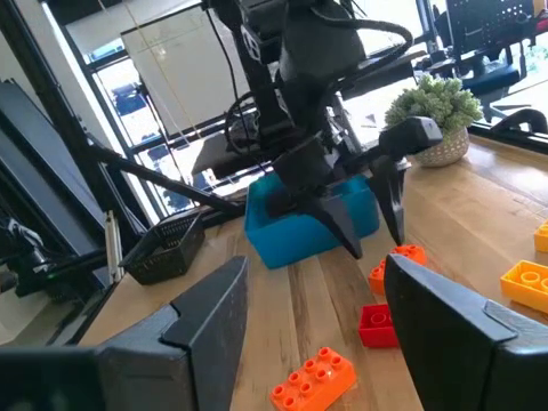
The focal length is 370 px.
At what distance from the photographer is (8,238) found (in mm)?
760

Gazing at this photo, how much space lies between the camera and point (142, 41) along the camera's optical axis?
10.749 feet

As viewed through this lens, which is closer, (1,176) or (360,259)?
(360,259)

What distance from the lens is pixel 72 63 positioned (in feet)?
10.700

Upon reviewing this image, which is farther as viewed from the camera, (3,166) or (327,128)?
(3,166)

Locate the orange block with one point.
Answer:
(405, 254)

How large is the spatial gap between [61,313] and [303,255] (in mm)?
3052

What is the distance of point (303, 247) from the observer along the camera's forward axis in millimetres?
502

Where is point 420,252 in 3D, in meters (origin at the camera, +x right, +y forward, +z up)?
(0.153, 0.380, -0.049)

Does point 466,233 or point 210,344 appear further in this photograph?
point 466,233

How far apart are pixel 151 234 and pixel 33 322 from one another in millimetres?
2864

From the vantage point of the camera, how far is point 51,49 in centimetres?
316.5

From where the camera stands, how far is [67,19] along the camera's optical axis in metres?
3.273

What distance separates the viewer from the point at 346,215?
1.322ft

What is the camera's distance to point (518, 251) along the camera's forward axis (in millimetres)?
362

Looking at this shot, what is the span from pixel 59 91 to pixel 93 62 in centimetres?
316.8

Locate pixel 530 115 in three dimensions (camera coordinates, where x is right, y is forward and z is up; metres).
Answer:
(0.429, 0.601, 0.150)

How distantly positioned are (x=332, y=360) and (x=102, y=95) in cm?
375.1
